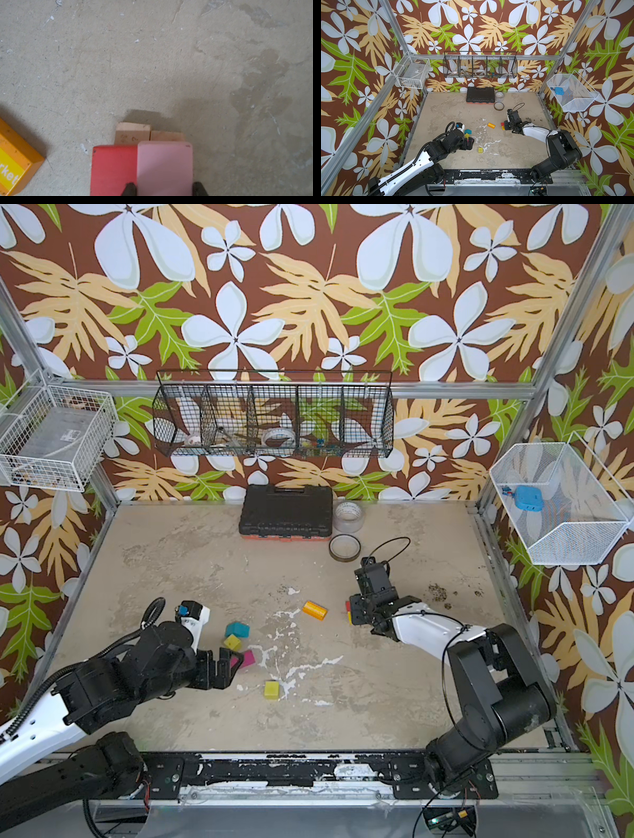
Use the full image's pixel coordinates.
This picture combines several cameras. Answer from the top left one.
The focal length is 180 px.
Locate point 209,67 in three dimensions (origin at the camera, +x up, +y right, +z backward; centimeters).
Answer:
(2.4, 4.4, -14.5)

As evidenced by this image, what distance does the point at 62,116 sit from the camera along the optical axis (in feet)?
0.478

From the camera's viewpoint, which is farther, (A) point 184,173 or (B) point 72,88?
(B) point 72,88

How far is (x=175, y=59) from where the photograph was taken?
147 mm

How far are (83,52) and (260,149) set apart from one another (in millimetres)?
161

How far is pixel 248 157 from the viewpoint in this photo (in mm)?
134

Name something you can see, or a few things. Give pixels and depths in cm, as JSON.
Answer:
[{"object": "red block", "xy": [112, 170], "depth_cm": 10.8}, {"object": "pale pink block", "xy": [164, 170], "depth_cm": 8.9}]

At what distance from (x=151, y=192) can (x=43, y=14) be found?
164 mm

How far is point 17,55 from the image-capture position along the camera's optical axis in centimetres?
15.4

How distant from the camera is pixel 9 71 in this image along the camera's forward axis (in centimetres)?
15.3

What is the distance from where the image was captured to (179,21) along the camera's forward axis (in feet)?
0.497

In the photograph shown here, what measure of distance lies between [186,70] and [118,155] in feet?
0.263

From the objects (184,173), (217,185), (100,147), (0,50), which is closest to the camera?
(184,173)

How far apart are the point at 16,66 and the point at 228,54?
7.06 inches

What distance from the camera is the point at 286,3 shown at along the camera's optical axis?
0.488ft

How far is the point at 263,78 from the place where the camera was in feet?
0.463

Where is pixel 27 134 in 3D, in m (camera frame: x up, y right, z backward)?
(-0.027, -0.102, -0.146)

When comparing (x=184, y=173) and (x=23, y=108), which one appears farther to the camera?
(x=23, y=108)
